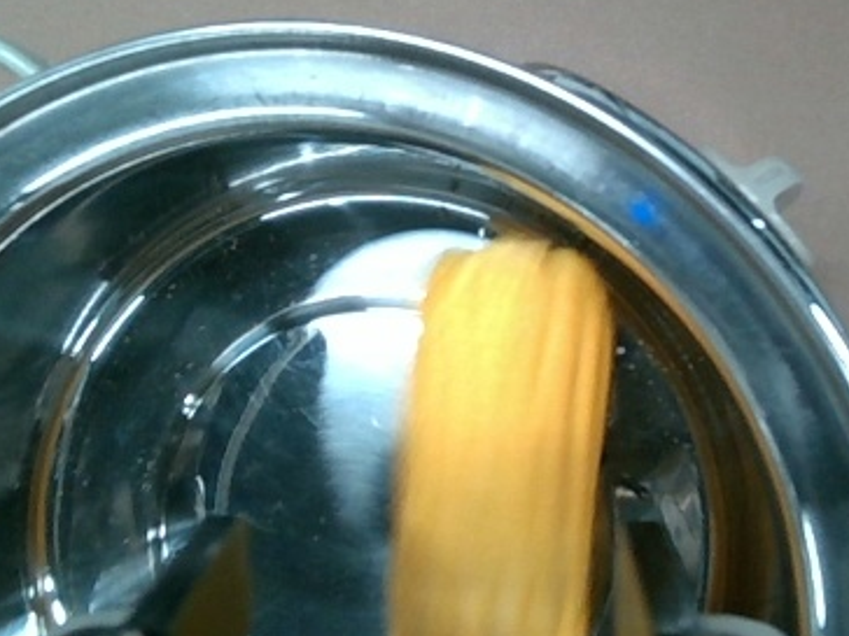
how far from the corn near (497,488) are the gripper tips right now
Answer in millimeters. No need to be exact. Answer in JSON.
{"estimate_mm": 17}
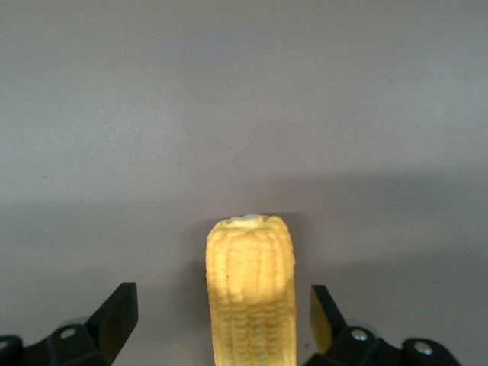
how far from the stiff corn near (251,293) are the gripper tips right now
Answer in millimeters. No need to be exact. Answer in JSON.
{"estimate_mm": 19}
